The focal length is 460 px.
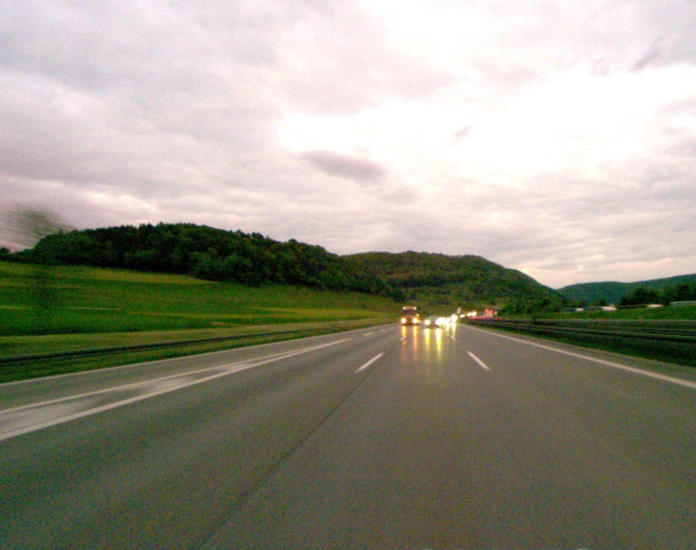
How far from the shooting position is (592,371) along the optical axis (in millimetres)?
11589

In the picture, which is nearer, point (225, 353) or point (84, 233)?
point (225, 353)

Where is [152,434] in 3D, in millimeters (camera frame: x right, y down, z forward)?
(-2842, 2435, 7294)

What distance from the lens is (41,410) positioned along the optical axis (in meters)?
10.1

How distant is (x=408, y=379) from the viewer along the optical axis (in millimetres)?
11577

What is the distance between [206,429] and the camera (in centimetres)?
737

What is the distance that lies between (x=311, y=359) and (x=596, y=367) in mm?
10634

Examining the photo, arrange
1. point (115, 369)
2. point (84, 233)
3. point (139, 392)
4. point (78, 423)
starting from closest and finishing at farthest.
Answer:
point (78, 423) → point (139, 392) → point (115, 369) → point (84, 233)

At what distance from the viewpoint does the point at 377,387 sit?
10495 mm

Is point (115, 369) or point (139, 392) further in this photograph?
point (115, 369)

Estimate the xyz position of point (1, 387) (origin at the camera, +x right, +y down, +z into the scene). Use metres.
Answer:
(-9.79, 3.41, 15.10)

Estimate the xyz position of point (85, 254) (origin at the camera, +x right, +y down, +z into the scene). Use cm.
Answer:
(-1974, -126, 4032)

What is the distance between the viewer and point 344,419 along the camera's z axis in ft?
24.3

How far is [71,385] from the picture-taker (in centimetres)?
1430

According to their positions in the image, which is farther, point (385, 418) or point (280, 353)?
point (280, 353)

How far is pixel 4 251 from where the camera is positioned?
118ft

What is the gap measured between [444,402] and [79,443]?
571 centimetres

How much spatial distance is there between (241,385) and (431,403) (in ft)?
18.4

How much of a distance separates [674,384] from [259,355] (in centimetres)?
1754

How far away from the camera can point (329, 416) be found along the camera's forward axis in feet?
25.3

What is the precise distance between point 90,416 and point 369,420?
531 cm

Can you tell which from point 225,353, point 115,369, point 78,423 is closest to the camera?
point 78,423

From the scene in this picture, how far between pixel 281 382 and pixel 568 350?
12.5 metres
